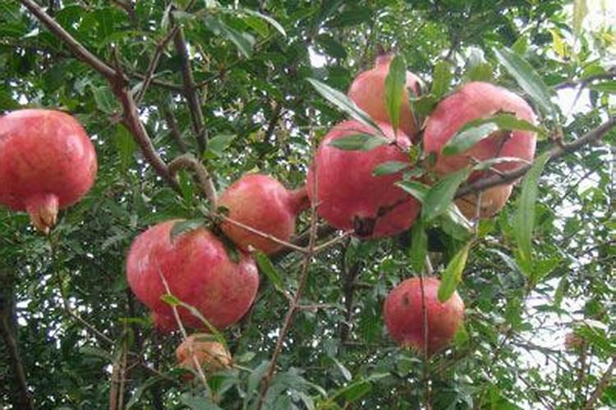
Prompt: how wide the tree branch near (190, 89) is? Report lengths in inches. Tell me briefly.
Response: Measured across, the tree branch near (190, 89) comes to 0.4 in.

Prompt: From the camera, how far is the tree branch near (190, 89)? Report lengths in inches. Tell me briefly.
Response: The depth of the tree branch near (190, 89) is 40.3 in.

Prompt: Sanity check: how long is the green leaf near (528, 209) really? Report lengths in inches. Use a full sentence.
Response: The longest side of the green leaf near (528, 209) is approximately 2.7 in.

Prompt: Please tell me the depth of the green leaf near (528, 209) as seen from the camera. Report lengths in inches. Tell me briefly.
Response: The green leaf near (528, 209) sits 27.1 in from the camera.

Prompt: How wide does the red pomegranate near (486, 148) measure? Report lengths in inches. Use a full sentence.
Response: Side to side, the width of the red pomegranate near (486, 148) is about 3.4 in.

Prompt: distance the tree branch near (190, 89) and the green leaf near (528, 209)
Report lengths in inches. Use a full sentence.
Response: A string stretched from the tree branch near (190, 89) to the green leaf near (528, 209) would measure 16.7 in.

